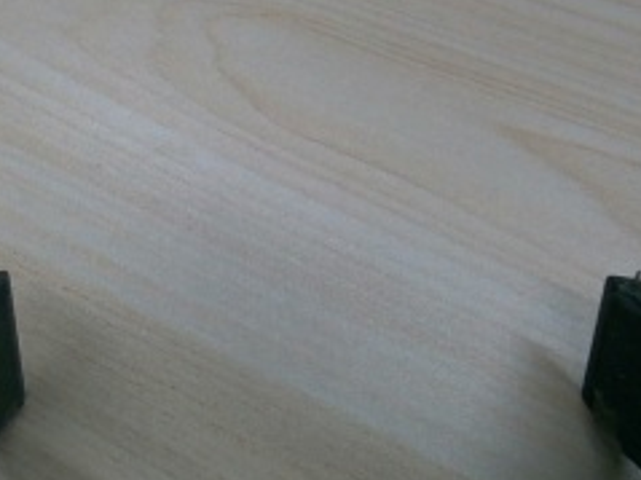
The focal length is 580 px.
- camera-to-spot at (x=363, y=312) distance: 0.11 metres
- depth to the spot at (x=14, y=341): 0.08 metres
- more distant: the spot at (x=607, y=108) or the spot at (x=384, y=414): The spot at (x=607, y=108)
- foreground pick, the spot at (x=323, y=457) vs the spot at (x=583, y=30): The spot at (x=323, y=457)
- the spot at (x=403, y=320) depth value: 0.11 metres
